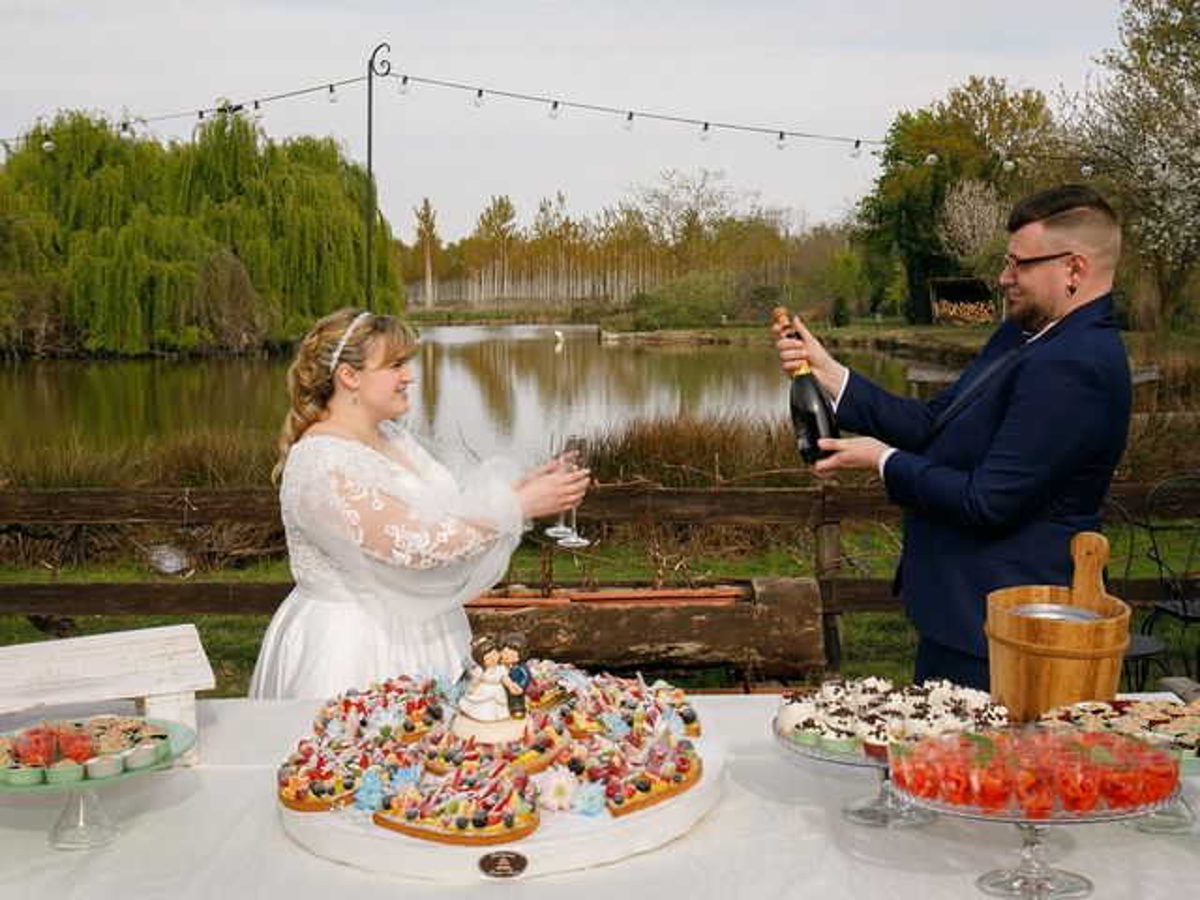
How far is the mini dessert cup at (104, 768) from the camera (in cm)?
235.4
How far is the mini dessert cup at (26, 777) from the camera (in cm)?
232.6
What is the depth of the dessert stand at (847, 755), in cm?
244.3
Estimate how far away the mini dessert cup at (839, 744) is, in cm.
236.7
